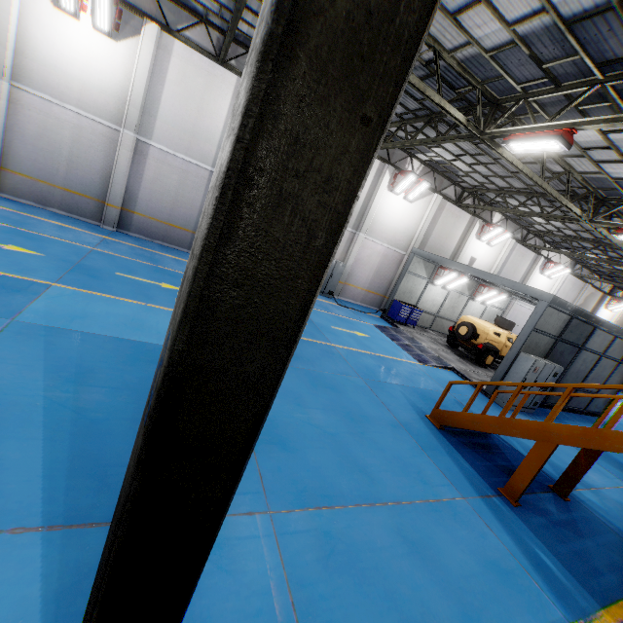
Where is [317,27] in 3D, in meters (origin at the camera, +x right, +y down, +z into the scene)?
(0.02, -0.75, 0.82)

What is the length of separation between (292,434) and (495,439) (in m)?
6.69

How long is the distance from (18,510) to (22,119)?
1467 centimetres

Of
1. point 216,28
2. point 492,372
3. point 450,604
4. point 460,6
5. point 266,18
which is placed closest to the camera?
point 266,18

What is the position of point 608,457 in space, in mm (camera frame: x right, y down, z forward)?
(10897, 5333, 11414)

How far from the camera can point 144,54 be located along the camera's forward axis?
1184cm

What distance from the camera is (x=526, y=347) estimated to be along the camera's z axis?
11.9 m

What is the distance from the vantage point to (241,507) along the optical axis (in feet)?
13.1

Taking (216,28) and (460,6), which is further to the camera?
(216,28)

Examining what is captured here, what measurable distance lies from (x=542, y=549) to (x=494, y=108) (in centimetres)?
1140

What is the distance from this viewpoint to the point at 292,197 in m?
0.97

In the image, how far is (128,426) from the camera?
4.46 meters

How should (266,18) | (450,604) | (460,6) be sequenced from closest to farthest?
1. (266,18)
2. (450,604)
3. (460,6)

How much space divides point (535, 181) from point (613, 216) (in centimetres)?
680

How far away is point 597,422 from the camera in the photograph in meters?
7.14

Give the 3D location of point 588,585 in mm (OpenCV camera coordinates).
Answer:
(4508, 4460, 5070)

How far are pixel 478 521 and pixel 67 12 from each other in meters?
18.8

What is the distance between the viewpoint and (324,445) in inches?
227

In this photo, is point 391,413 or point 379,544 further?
point 391,413

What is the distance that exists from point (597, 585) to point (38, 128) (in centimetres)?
2002

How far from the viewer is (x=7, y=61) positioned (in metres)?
10.7

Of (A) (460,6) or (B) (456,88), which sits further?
(B) (456,88)

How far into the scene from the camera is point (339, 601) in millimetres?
3410
